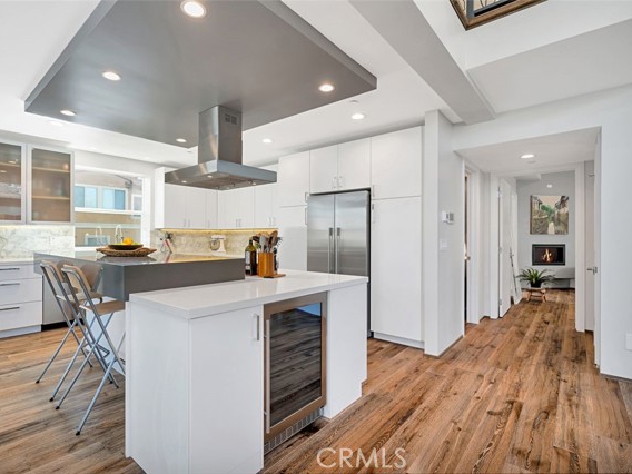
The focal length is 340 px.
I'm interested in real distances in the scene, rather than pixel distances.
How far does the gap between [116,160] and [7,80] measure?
2608mm

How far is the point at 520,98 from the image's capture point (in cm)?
298

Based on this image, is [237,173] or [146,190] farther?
[146,190]

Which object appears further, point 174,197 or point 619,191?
point 174,197

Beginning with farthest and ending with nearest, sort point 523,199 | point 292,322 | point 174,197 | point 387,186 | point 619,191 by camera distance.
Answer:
point 523,199 → point 174,197 → point 387,186 → point 619,191 → point 292,322

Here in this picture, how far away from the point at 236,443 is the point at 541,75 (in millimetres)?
3127

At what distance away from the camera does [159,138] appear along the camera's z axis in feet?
11.3

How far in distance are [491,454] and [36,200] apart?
532cm

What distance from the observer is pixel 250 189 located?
5.39m

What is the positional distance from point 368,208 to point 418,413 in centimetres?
217

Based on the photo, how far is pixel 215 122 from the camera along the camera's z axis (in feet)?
8.59

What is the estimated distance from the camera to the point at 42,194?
13.8 feet

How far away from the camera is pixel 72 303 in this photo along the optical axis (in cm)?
246

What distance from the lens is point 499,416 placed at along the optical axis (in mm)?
2263

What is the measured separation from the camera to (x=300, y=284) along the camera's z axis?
213cm

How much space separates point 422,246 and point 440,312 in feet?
2.20

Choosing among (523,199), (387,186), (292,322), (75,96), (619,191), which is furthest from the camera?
(523,199)

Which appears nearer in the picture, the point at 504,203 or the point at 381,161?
the point at 381,161

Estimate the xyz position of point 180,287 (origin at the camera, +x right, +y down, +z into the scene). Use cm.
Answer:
(-79, 29, 193)

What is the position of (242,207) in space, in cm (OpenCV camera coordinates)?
(-123, -49, 554)

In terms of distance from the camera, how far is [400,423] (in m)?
2.15

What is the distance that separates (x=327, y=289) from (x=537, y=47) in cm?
204

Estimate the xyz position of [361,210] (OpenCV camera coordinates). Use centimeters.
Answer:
(50, -30, 387)
